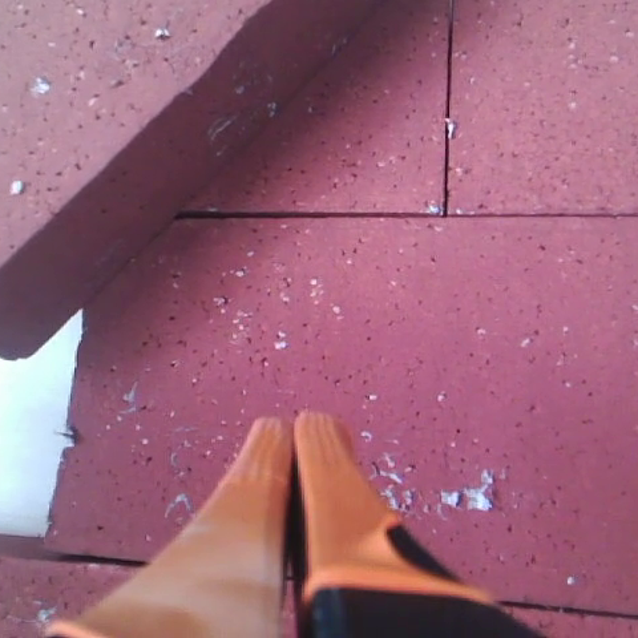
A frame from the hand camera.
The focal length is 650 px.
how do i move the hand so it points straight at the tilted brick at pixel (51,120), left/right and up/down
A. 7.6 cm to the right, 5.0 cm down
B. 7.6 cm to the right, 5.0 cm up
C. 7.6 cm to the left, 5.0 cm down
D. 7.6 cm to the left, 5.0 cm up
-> D
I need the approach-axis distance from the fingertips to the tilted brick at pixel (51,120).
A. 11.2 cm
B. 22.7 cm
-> A
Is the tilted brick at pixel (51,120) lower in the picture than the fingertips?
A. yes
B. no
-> B
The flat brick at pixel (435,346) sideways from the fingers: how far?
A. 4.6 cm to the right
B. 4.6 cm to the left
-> A
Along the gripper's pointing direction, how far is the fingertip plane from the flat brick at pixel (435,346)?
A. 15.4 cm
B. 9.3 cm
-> B
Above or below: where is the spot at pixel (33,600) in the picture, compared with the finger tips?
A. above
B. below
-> B
